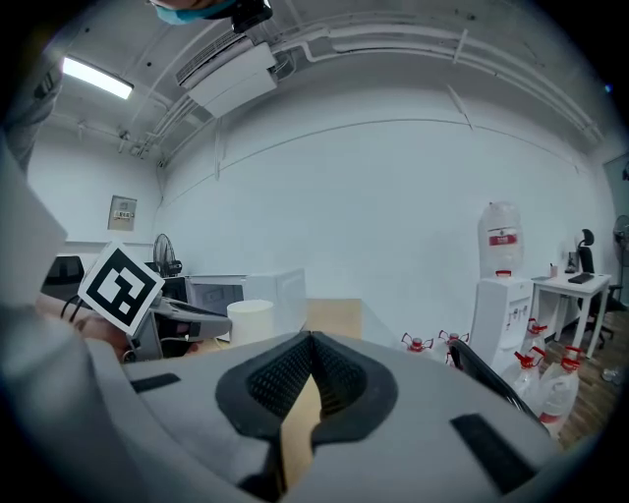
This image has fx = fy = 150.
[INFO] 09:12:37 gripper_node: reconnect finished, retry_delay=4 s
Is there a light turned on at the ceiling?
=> Yes, a long white light is on at the upper left.
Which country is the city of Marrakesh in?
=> Morocco
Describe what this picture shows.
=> A fisheye view from a gripper with black jaws shows a white-walled room with a water dispenser, plastic jugs with red tops, a white desk and a black-and-white square marker.
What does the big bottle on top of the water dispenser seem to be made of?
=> It seems to be made of clear plastic.
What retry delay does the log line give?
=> The log line gives a retry delay of 4 s.
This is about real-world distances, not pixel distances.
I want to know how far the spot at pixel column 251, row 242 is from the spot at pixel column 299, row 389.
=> 129.1 centimetres.
